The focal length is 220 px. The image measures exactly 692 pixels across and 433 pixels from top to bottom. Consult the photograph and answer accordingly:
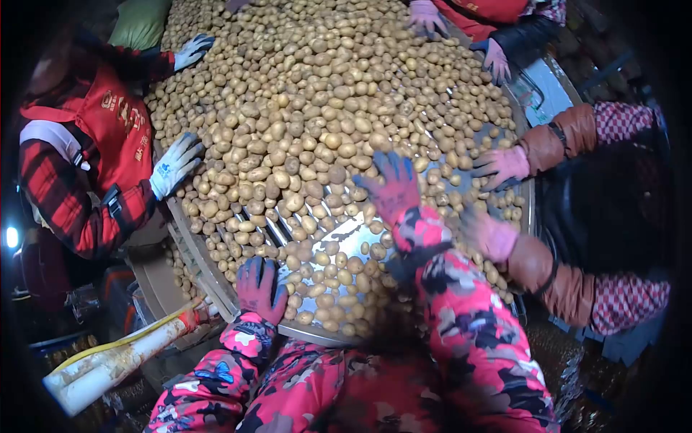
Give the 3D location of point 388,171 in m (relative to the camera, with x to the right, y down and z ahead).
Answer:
(0.093, -0.092, 0.416)

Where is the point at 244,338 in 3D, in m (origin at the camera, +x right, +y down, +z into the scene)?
(-0.177, 0.219, 0.338)

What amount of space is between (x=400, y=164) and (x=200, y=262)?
489mm

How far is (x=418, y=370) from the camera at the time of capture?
25.2 centimetres

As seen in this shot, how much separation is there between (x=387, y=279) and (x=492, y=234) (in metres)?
0.26

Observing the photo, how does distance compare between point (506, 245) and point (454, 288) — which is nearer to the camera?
point (454, 288)

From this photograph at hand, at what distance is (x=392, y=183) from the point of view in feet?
1.35

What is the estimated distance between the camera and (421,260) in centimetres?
34.1

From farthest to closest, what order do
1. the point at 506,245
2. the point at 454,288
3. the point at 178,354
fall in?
the point at 178,354
the point at 506,245
the point at 454,288

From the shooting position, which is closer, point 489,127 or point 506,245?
point 506,245

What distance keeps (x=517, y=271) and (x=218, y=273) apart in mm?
663

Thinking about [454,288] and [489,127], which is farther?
[489,127]

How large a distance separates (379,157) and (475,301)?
12.13 inches

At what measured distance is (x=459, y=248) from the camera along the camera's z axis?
16.61 inches

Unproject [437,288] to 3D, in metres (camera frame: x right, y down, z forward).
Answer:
(0.140, 0.101, 0.290)

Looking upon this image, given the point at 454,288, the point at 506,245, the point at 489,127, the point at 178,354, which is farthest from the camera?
the point at 178,354

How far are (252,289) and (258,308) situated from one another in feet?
0.14

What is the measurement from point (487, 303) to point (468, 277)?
47 mm

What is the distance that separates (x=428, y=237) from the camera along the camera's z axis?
33.9 centimetres

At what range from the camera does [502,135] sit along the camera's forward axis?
18.57 inches

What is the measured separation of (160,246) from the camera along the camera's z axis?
64.9cm

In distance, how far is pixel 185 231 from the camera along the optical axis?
428mm

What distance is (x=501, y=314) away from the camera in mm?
209
